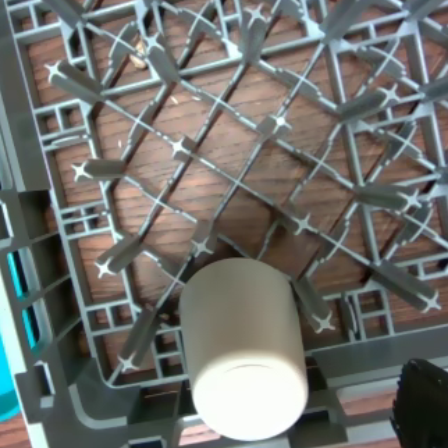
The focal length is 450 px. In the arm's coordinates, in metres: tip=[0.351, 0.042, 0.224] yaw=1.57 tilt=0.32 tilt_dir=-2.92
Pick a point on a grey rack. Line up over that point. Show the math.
Grey rack: at (297, 134)
Spot straight below the gripper: (204, 233)
Offset right in the image ≈ 0.061 m
Offset up in the image ≈ 0.066 m
Image right, in the arm's axes = (cos(yaw), sin(yaw)) = (cos(1.57), sin(1.57)) = (0.001, 1.000)
Image up, in the arm's axes = (-sin(yaw), cos(yaw)) = (-1.000, 0.001)
Move = offset right × image right + offset up × image up = 0.061 × (0.001, 1.000) + 0.066 × (-1.000, 0.001) = (-0.066, 0.061) m
Goal = tip + move = (0.351, 0.042) + (-0.066, 0.061) = (0.285, 0.103) m
Distance to move = √((-0.066)² + 0.061²) = 0.090 m
Lined up before the move (within 0.02 m)? 0.090 ≥ 0.02, so no
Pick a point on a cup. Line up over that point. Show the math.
Cup: at (246, 344)
Spot straight below the gripper: (204, 233)
Offset right in the image ≈ 0.023 m
Offset up in the image ≈ -0.042 m
Image right, in the arm's axes = (cos(yaw), sin(yaw)) = (cos(1.57), sin(1.57)) = (0.001, 1.000)
Image up, in the arm's axes = (-sin(yaw), cos(yaw)) = (-1.000, 0.001)
Move = offset right × image right + offset up × image up = 0.023 × (0.001, 1.000) + (-0.042) × (-1.000, 0.001) = (0.042, 0.023) m
Goal = tip + move = (0.351, 0.042) + (0.042, 0.023) = (0.393, 0.065) m
Distance to move = √(0.042² + 0.023²) = 0.048 m
Lined up before the move (within 0.02 m)? 0.048 ≥ 0.02, so no
